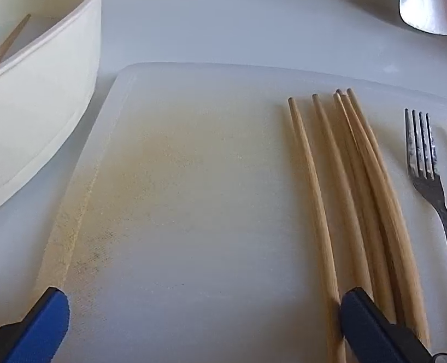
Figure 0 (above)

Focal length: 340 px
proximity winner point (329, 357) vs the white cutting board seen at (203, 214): point (329, 357)
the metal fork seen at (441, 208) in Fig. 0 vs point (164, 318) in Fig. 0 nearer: point (164, 318) in Fig. 0
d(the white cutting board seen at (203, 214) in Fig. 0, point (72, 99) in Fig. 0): 9 centimeters
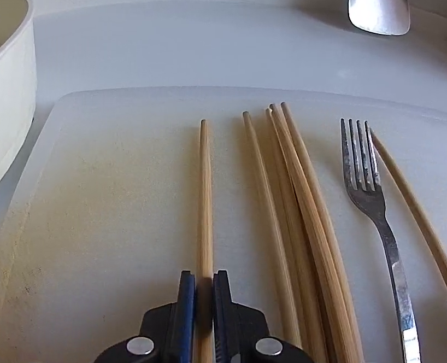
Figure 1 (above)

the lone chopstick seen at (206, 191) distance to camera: 16 centimeters
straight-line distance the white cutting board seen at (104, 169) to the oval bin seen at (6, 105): 7 centimeters
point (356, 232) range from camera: 16 centimeters
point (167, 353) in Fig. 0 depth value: 11 centimeters
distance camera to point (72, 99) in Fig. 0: 16 centimeters
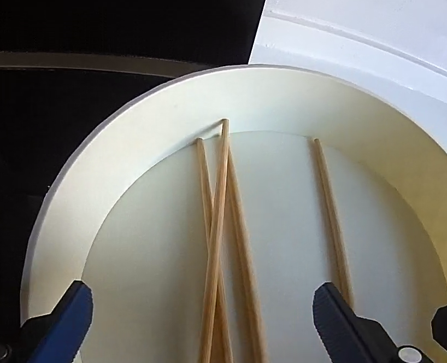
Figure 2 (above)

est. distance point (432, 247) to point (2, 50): 46 centimeters
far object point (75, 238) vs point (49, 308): point (75, 238)
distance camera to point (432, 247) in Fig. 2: 23 centimeters
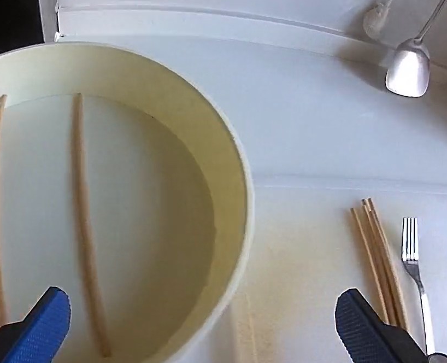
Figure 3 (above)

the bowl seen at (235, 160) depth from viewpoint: 23 centimeters
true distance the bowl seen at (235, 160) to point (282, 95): 21 centimeters
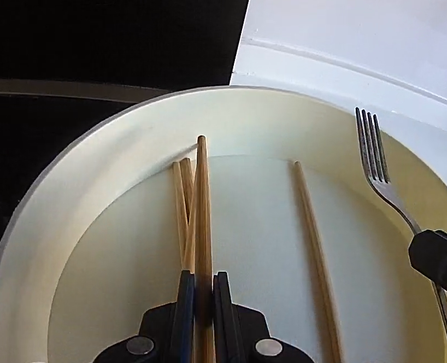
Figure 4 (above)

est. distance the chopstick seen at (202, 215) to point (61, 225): 8 centimeters
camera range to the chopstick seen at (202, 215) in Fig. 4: 16 centimeters
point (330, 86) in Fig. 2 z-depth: 22 centimeters
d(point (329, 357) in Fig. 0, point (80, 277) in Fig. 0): 10 centimeters
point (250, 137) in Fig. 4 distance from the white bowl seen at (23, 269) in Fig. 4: 17 centimeters
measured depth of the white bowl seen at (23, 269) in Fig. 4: 13 centimeters
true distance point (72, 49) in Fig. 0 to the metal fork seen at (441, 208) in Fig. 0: 21 centimeters
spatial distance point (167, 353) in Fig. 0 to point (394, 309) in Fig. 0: 9 centimeters
